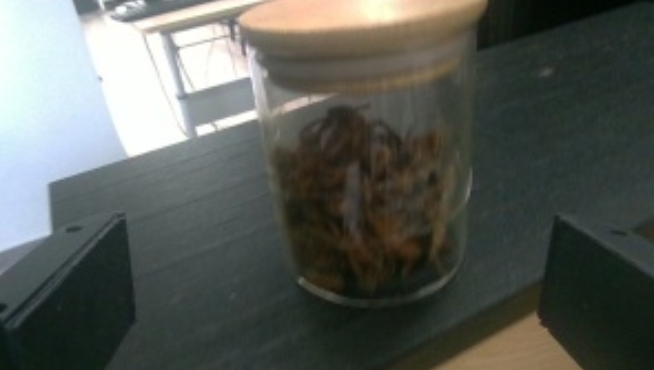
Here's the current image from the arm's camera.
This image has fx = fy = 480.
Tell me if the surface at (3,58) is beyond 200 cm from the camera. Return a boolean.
False
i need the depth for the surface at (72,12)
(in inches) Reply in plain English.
The surface at (72,12) has a depth from the camera of 57.6 in.
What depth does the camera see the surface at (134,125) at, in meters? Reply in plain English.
In this image, the depth of the surface at (134,125) is roughly 2.559 m.
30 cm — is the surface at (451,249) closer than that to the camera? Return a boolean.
True
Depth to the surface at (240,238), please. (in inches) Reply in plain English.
From the lens, the surface at (240,238) is about 7.5 in away.
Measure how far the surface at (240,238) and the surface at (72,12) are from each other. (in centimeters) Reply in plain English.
The direct distance between the surface at (240,238) and the surface at (72,12) works out to 158.4 cm.
